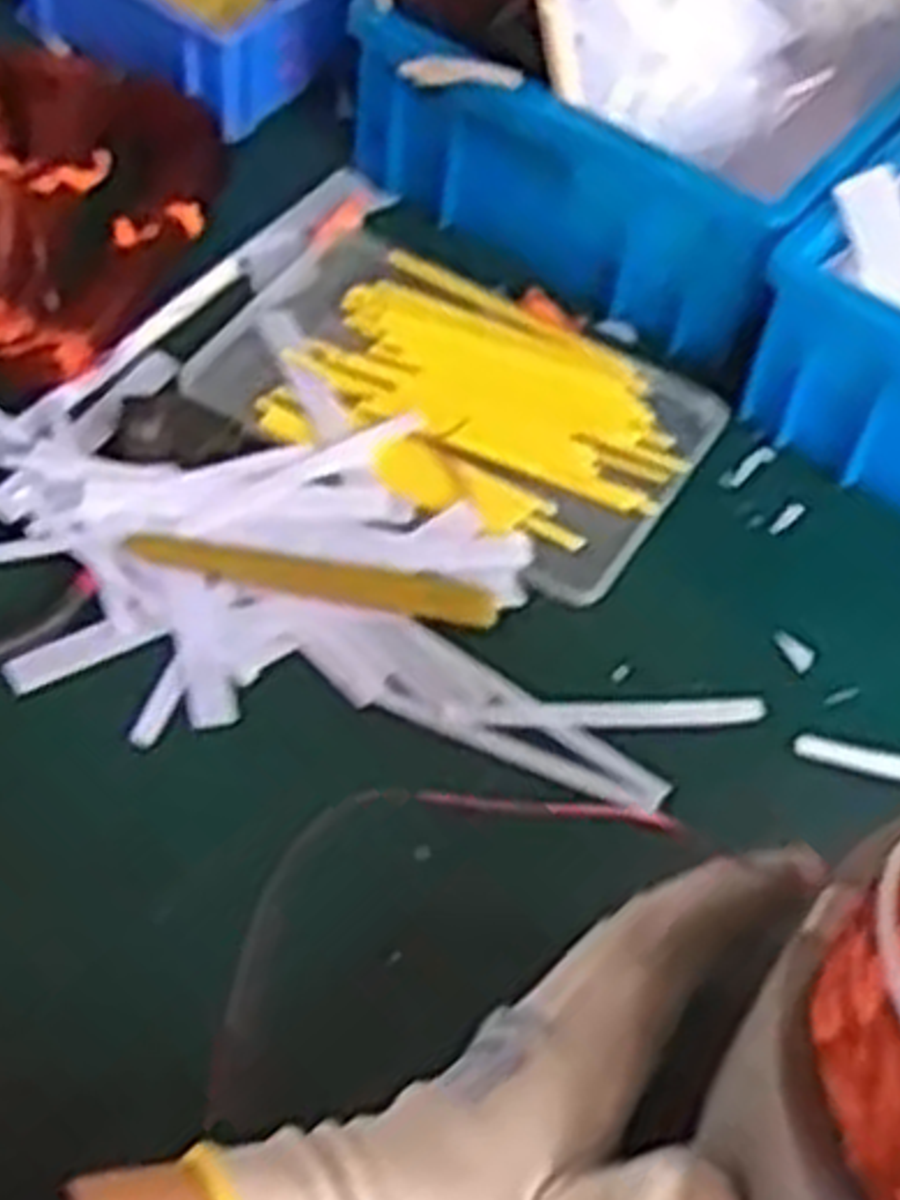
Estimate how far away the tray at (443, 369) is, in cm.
65.6
